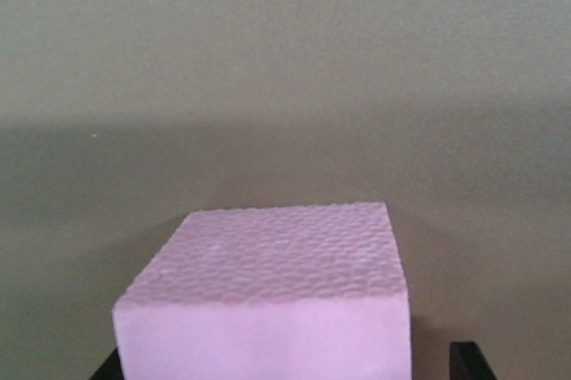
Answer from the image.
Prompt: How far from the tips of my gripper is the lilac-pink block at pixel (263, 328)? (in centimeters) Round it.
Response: 6

